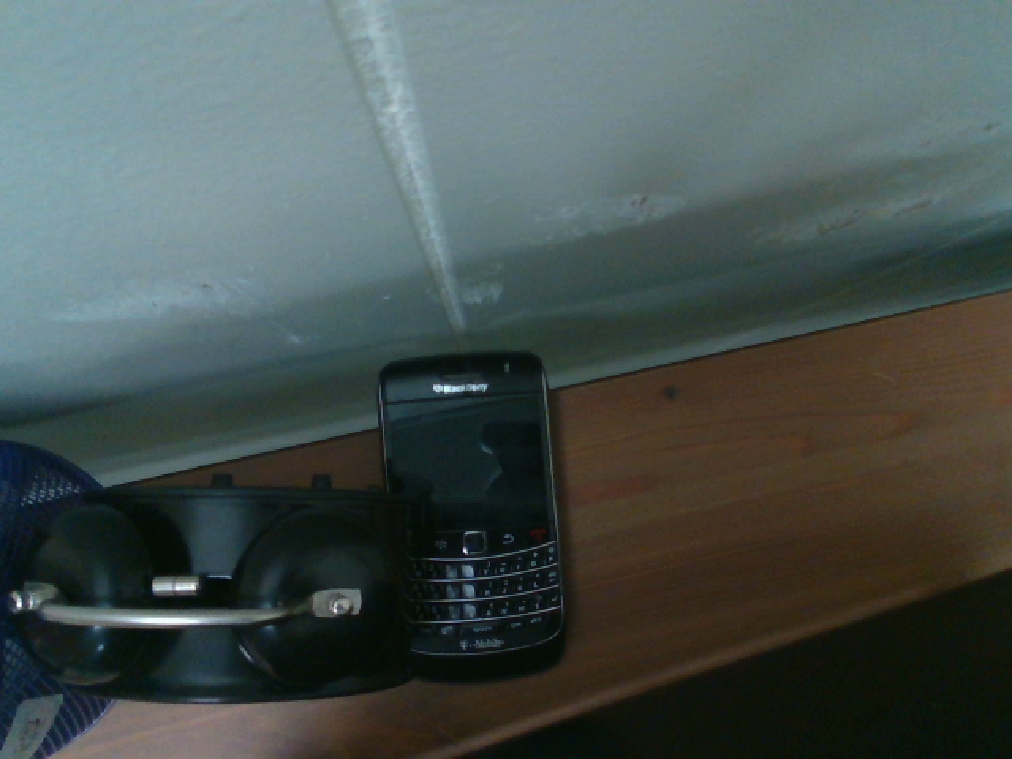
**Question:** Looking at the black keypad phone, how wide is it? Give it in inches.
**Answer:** 1.8 inches

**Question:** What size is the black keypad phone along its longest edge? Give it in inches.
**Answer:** 4.1 inches

